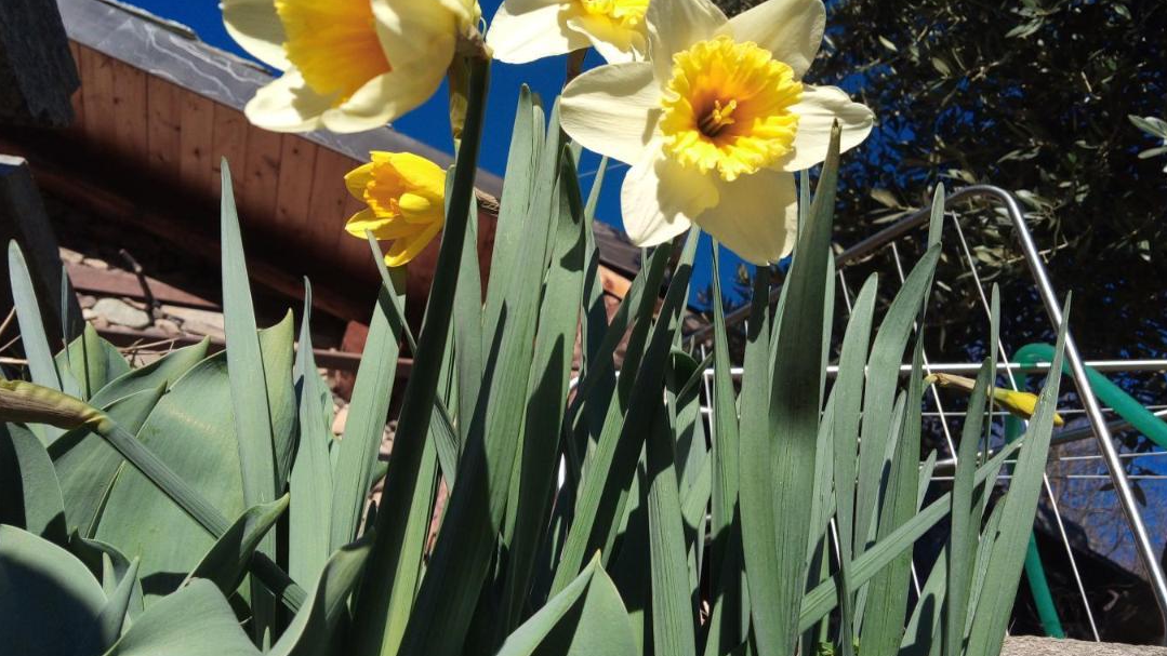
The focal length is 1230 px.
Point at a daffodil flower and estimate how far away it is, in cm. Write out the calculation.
Pixel: (714, 118)
Opposite edges: (621, 198), (823, 29)
Size in the image = √((823 − 621)² + (198 − 29)²) = 263 px
True size ≈ 8.9 cm
Depth = focal length × true size / size in the image = 1230 × 8.9 / 263 = 41.6 cm
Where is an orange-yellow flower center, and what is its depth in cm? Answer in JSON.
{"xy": [337, 13], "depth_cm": 33.3}
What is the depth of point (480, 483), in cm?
36.6
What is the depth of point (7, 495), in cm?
41.4
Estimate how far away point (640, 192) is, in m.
0.40
